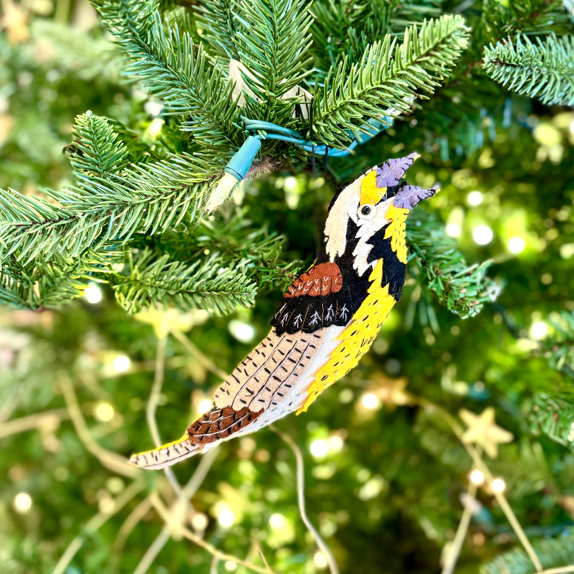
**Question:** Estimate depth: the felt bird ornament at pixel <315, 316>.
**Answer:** about 21.3 cm

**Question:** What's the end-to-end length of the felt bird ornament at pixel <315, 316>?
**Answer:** about 14.3 cm

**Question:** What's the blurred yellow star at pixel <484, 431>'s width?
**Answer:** about 2.9 cm

